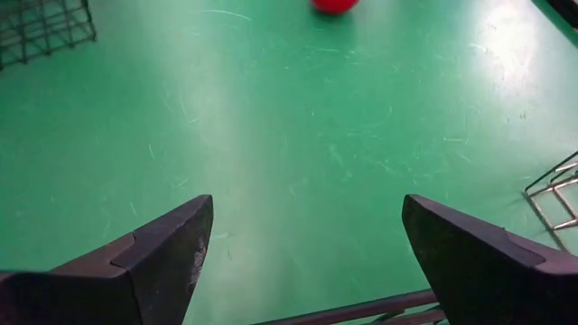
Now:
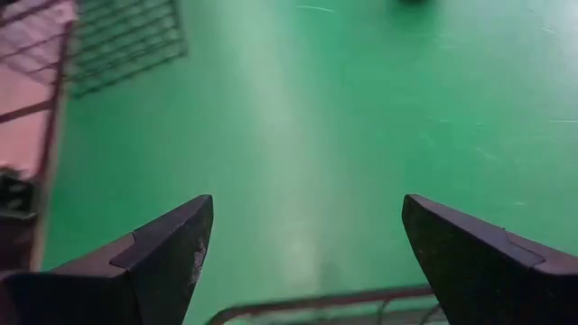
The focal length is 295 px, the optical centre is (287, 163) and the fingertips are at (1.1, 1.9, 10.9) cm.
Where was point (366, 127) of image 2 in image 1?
[281, 136]
